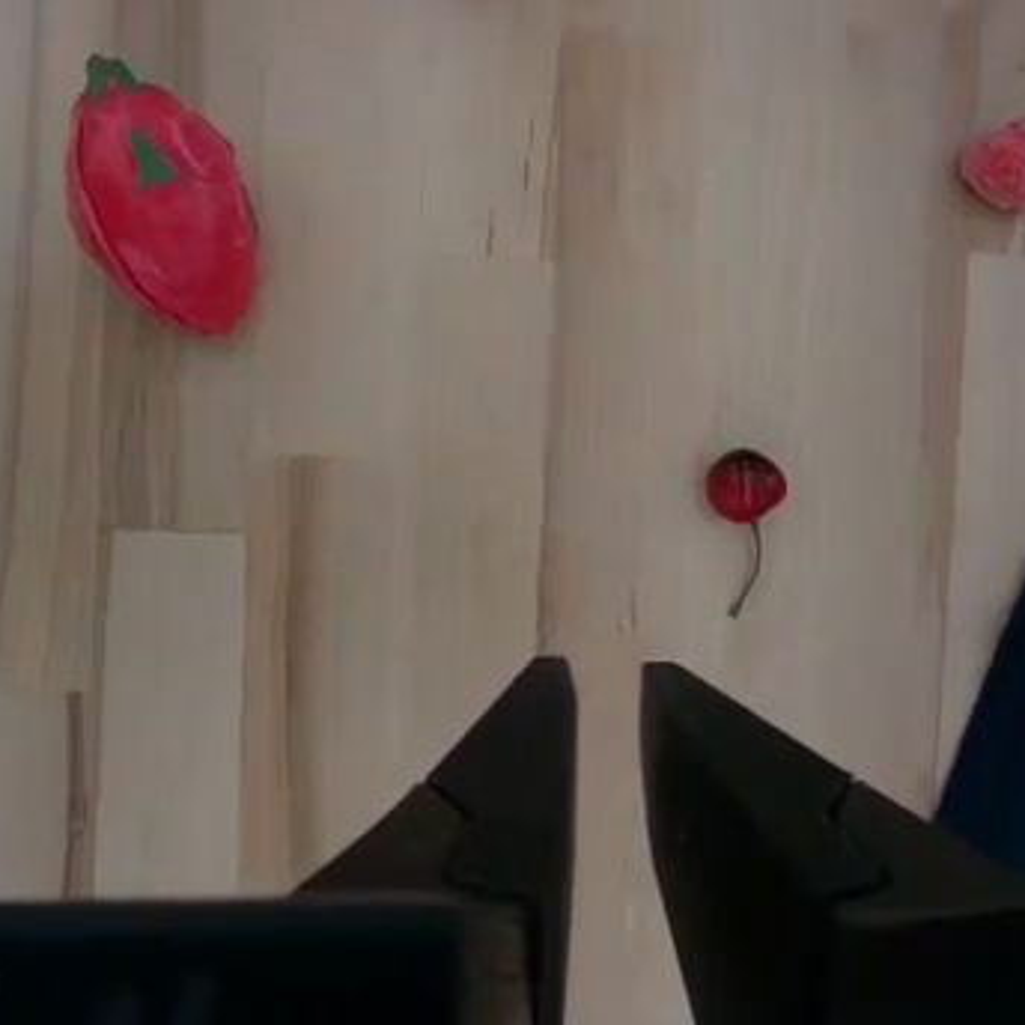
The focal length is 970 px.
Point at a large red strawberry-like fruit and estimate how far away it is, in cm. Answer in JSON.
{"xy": [159, 204], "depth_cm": 25.5}
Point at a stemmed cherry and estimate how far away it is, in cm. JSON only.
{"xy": [743, 487], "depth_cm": 30.0}
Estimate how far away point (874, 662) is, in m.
0.324
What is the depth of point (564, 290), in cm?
31.0
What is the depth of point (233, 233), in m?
0.270
